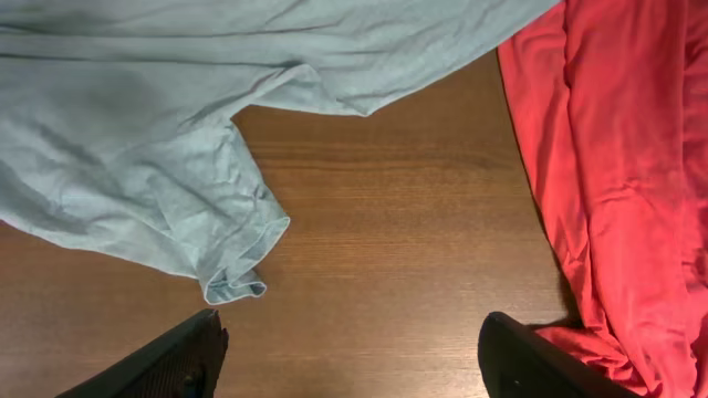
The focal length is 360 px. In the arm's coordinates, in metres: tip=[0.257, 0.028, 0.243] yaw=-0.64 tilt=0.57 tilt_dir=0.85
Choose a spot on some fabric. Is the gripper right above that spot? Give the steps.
Fabric: pixel (605, 62)
Spot straight below the gripper: (337, 271)
Offset right in the image ~ 0.272 m
Offset up in the image ~ 0.214 m
Image right, in the arm's axes = (cos(yaw), sin(yaw)) = (cos(-0.64), sin(-0.64)) = (0.802, -0.597)
Image up, in the arm's axes = (-sin(yaw), cos(yaw)) = (0.597, 0.802)
Move = offset right * image right + offset up * image up = 0.272 * (0.802, -0.597) + 0.214 * (0.597, 0.802) = (0.346, 0.009) m
Target = tip + move = (0.257, 0.028) + (0.346, 0.009) = (0.603, 0.037) m
Length of the move = sqrt(0.346**2 + 0.009**2) = 0.346 m
Lined up (within 0.02 m)? 0.346 >= 0.02, so no
